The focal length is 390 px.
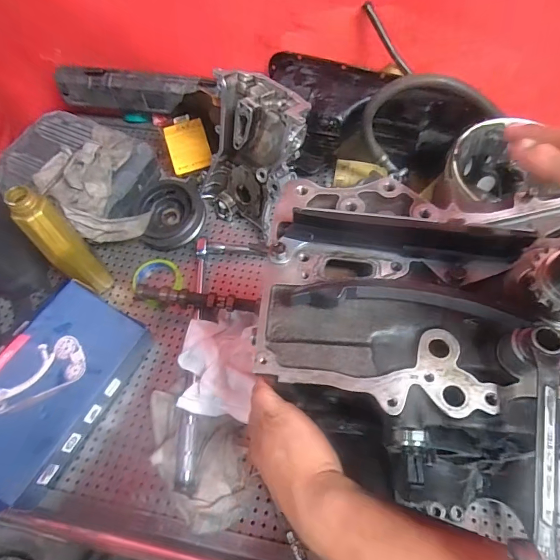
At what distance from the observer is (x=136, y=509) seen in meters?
0.57

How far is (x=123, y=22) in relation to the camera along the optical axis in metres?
0.81

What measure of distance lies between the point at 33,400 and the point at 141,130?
2.113 feet

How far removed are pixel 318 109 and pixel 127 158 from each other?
1.265 ft

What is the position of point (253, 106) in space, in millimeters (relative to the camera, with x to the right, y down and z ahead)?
(-42, -280, 624)

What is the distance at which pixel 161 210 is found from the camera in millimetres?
801

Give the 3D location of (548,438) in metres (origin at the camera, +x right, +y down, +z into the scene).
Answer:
(0.147, 0.087, 0.211)

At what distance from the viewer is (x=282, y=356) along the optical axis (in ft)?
0.88

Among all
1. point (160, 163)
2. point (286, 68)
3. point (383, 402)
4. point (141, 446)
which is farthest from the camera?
point (160, 163)

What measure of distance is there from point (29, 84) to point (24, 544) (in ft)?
4.03

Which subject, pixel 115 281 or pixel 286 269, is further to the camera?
pixel 115 281

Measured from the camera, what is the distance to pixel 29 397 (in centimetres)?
56.1

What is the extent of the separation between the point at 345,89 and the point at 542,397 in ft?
2.10

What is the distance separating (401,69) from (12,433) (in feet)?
2.82

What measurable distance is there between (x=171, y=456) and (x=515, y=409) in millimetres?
511

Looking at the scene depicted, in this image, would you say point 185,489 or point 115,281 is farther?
point 115,281

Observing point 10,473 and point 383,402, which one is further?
point 10,473

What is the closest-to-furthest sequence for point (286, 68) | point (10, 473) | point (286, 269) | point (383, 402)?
point (383, 402) → point (286, 269) → point (10, 473) → point (286, 68)

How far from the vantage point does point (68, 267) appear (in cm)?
65.3

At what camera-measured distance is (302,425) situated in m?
0.34

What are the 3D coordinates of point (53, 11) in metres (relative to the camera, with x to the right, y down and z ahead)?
(-0.460, -0.547, 0.785)

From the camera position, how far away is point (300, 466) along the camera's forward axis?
318 mm

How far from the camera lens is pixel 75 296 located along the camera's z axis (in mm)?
634
